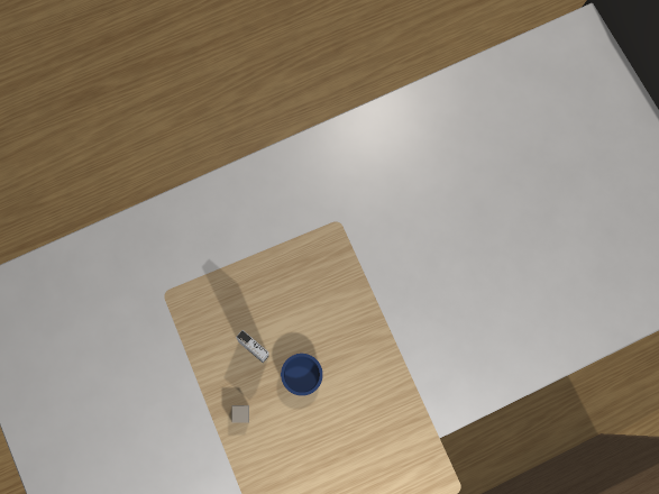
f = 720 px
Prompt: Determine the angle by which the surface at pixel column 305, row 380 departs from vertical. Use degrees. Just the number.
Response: 90

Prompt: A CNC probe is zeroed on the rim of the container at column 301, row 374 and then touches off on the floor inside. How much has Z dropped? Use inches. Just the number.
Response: 0.7

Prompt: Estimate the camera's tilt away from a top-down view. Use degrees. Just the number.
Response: 14

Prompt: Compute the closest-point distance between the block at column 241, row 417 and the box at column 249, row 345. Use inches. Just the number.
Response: 2.5

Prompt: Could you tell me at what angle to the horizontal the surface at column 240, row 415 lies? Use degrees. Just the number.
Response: 1

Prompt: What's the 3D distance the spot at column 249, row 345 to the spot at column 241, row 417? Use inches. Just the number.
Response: 4.3

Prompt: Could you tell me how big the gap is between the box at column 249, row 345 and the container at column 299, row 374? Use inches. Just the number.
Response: 1.0

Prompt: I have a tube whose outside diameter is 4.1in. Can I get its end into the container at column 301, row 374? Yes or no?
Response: no

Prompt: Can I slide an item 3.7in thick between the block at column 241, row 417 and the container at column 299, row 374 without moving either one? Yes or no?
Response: no

